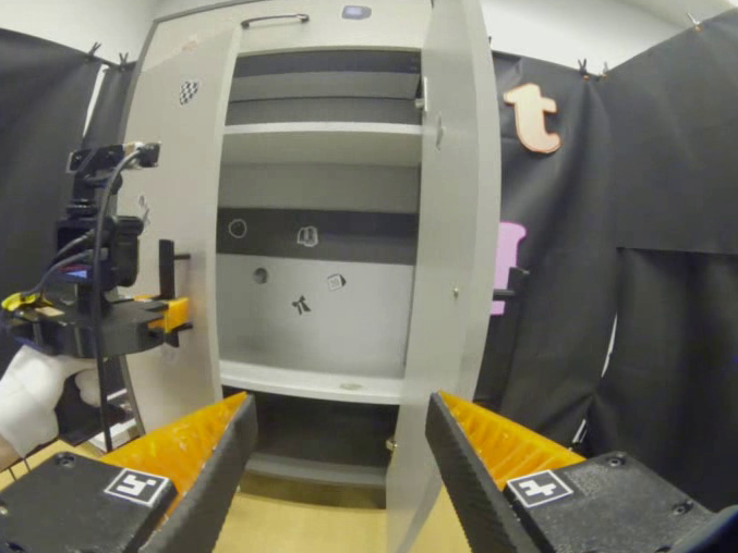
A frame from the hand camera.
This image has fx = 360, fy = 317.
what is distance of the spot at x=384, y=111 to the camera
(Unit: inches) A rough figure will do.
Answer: I'd estimate 28 inches.
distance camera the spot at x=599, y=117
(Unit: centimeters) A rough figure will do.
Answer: Roughly 94 centimeters.
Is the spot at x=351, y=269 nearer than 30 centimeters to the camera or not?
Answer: no
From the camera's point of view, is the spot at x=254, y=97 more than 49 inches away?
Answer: no
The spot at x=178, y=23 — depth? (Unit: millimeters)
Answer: 408 millimeters from the camera.
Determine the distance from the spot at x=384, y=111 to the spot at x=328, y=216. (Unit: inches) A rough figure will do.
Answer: Looks like 12 inches.
